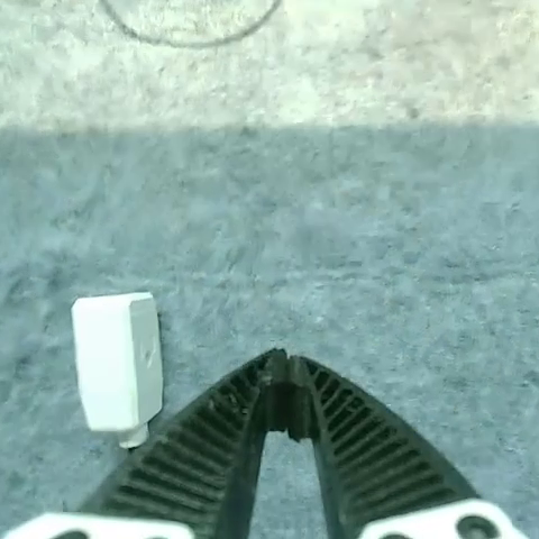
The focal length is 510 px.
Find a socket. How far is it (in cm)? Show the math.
Location: (119, 359)
Endpoints: (113, 295), (126, 447)
Size in the image = sqrt((126 - 113)^2 + (447 - 295)^2) = 153 px
Real size: about 5.8 cm
Distance = focal length * real size / size in the image = 510 * 5.8 / 153 = 19.3 cm
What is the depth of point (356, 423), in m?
0.102
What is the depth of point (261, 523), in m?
0.193
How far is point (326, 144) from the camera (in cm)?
21.9
